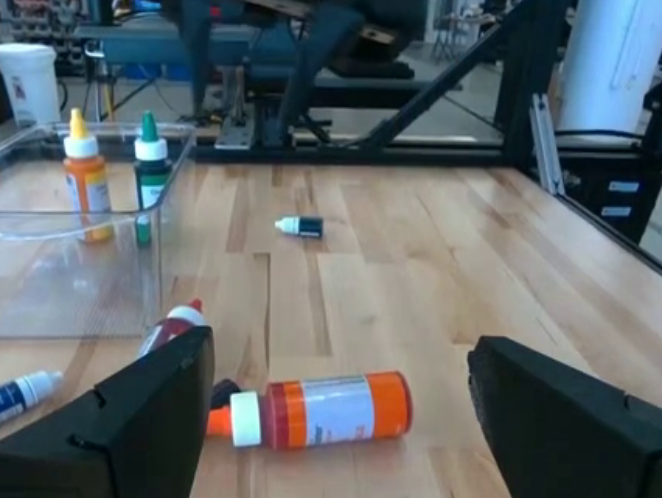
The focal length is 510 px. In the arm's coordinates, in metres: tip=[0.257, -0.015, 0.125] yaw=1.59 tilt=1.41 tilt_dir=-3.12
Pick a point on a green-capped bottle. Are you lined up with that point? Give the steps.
Green-capped bottle: pixel (149, 176)
Where the gripper would land, going straight down: below the picture
Offset right in the picture ≈ -0.142 m
Offset up in the picture ≈ 0.332 m
Picture right, in the arm's axes = (cos(yaw), sin(yaw)) = (cos(1.59), sin(1.59)) = (-0.019, 1.000)
Picture up, in the arm's axes = (-sin(yaw), cos(yaw)) = (-1.000, -0.019)
Move = offset right * picture right + offset up * picture up = -0.142 * (-0.019, 1.000) + 0.332 * (-1.000, -0.019) = (-0.329, -0.148) m
Target = tip + move = (0.257, -0.015) + (-0.329, -0.148) = (-0.072, -0.163) m
Length of the move = sqrt((-0.329)^2 + (-0.148)^2) = 0.361 m
Lined up (within 0.02 m)? 0.361 >= 0.02, so no
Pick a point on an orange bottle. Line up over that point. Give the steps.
Orange bottle: pixel (320, 410)
Where the gripper would land, going straight down: below the picture
Offset right in the picture ≈ 0.003 m
Offset up in the picture ≈ 0.115 m
Picture right, in the arm's axes = (cos(yaw), sin(yaw)) = (cos(1.59), sin(1.59)) = (-0.019, 1.000)
Picture up, in the arm's axes = (-sin(yaw), cos(yaw)) = (-1.000, -0.019)
Move = offset right * picture right + offset up * picture up = 0.003 * (-0.019, 1.000) + 0.115 * (-1.000, -0.019) = (-0.115, 0.001) m
Target = tip + move = (0.257, -0.015) + (-0.115, 0.001) = (0.142, -0.014) m
Length of the move = sqrt((-0.115)^2 + 0.001^2) = 0.115 m
Lined up before moving (within 0.02 m)? 0.115 >= 0.02, so no
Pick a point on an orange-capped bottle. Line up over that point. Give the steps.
Orange-capped bottle: pixel (83, 175)
Where the gripper would land, going straight down: below the picture
Offset right in the picture ≈ -0.180 m
Offset up in the picture ≈ 0.289 m
Picture right, in the arm's axes = (cos(yaw), sin(yaw)) = (cos(1.59), sin(1.59)) = (-0.019, 1.000)
Picture up, in the arm's axes = (-sin(yaw), cos(yaw)) = (-1.000, -0.019)
Move = offset right * picture right + offset up * picture up = -0.180 * (-0.019, 1.000) + 0.289 * (-1.000, -0.019) = (-0.286, -0.185) m
Target = tip + move = (0.257, -0.015) + (-0.286, -0.185) = (-0.029, -0.200) m
Length of the move = sqrt((-0.286)^2 + (-0.185)^2) = 0.341 m
Lined up before moving (within 0.02 m)? 0.341 >= 0.02, so no
